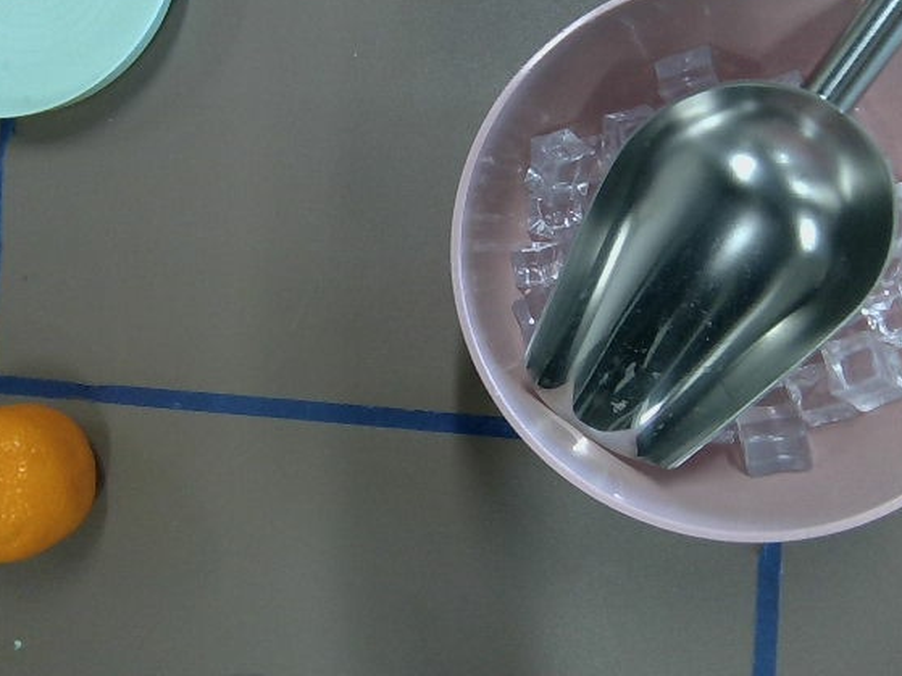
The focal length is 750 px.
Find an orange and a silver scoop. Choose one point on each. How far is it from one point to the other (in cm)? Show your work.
Orange: pixel (10, 481), depth ≈ 33.5 cm
Silver scoop: pixel (734, 239), depth ≈ 26.9 cm
Offset across the image ≈ 31.6 cm
Depth offset = 33.5 - 26.9 = 6.6 cm
Total distance = √(offset across the image² + depth offset²) = √(31.6² + 6.6²) = 32.3 cm
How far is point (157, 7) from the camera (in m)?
0.385
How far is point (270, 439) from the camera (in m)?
0.374
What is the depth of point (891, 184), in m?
0.246
